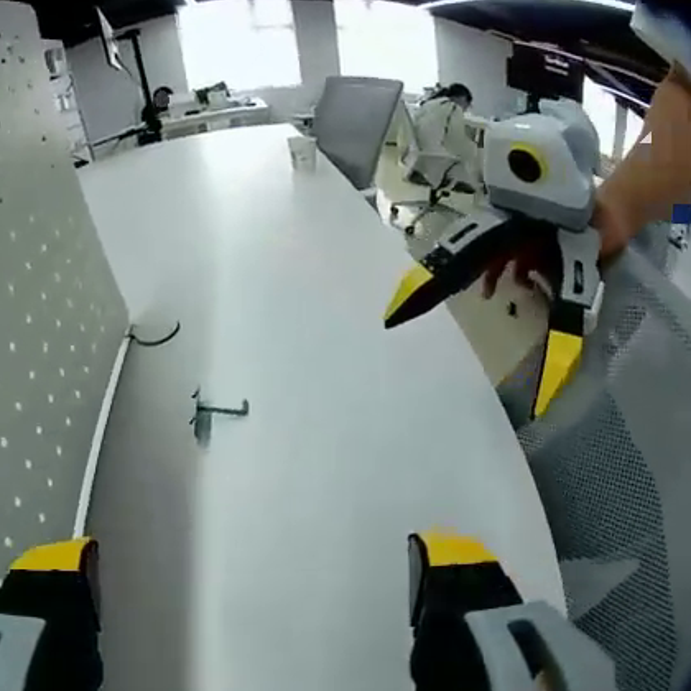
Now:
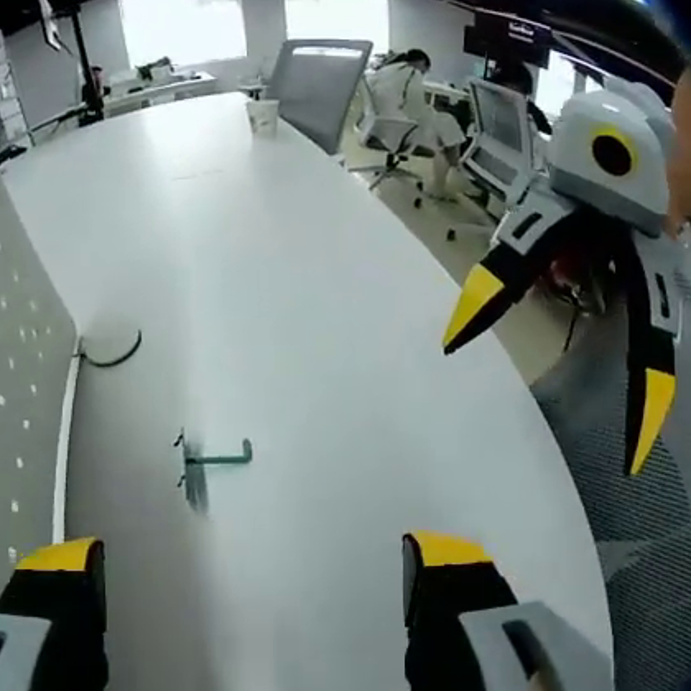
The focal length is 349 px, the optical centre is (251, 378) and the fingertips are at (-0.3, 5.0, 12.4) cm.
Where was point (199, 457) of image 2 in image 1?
[208, 406]
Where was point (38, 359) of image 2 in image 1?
[90, 339]
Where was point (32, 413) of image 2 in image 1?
[76, 385]
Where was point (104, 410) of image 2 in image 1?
[143, 378]
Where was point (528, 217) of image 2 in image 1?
[466, 227]
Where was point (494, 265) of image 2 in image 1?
[430, 263]
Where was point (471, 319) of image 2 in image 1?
[405, 301]
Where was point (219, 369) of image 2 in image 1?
[236, 349]
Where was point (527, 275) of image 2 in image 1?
[465, 280]
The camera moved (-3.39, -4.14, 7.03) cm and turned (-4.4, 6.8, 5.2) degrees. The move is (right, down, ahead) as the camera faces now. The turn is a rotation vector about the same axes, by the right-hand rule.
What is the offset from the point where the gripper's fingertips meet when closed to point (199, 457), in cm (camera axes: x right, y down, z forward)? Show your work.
In image 1: (208, 406)
Lens distortion: small
Corrected for the turn = (208, 406) rotated by (4.4, -6.8, -5.2) degrees = (167, 385)
Shift in y = 385 - 457 = -72 px
Pixels from centre = 385 - 378 = 7 px
Depth = (focal length · move down - pixels from centre · move ahead) / shift = (349 · (-4.14) - 7 · 7.03) / (-72) = (-1444.86 - 49.21) / (-72) = -1494.07 / (-72) = 20.8 cm
Right of the camera ≈ -3.2 cm
Down from the camera ≈ 4.8 cm
Offset = (right, down, depth) - fingertips = (-3.2, 4.8, 20.8) - (-0.3, 5.0, 12.4) = (-2.9, -0.2, 8.4) cm
Is that point where the fingertips would close? no
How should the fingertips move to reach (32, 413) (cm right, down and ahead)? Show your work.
In image 1: (76, 385)
Lens distortion: too large to triangulate
Depth by eye ≈ 18.5 cm
Right of the camera ≈ -13.6 cm
Down from the camera ≈ 2.2 cm
Offset = (right, down, depth) - fingertips = (-13.6, 2.2, 18.5) - (-0.3, 5.0, 12.4) = (-13.3, -2.8, 6.1) cm
Is that point where the fingertips would close? no
